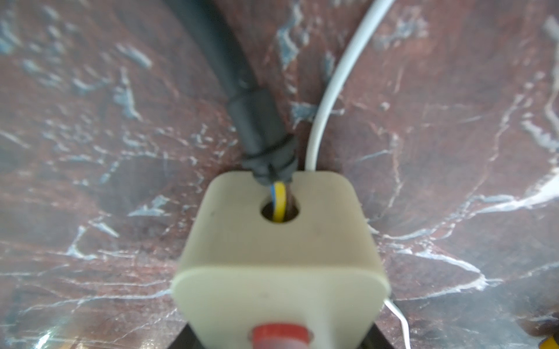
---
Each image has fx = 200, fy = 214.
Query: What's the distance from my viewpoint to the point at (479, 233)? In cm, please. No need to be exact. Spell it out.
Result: Eight centimetres.
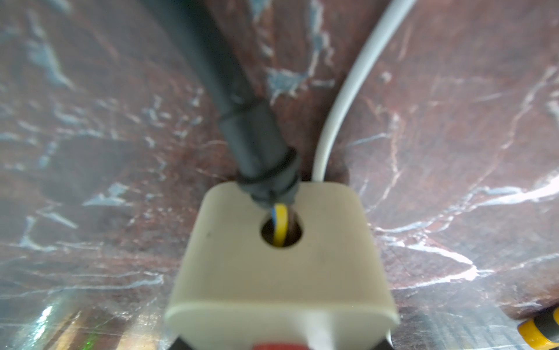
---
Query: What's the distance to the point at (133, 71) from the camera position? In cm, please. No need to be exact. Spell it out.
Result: Four centimetres.
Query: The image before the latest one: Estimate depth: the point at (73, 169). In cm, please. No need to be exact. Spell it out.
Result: Six centimetres.
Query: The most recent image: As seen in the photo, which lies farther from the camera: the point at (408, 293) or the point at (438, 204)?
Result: The point at (408, 293).
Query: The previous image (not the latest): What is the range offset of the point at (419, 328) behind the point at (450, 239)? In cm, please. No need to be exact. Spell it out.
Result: Five centimetres.
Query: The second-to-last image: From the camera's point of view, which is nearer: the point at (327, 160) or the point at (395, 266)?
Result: The point at (327, 160).
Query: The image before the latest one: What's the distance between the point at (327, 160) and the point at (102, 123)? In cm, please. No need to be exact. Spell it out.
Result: Six centimetres.
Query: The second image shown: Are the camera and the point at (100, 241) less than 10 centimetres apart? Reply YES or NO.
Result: YES.
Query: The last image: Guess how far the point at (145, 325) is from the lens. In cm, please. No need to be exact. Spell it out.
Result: Thirteen centimetres.
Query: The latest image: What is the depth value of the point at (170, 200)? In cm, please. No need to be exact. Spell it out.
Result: Six centimetres.
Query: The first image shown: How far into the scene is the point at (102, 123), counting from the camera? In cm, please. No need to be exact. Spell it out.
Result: Five centimetres.
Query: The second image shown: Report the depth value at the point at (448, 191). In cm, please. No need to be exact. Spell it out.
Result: Six centimetres.
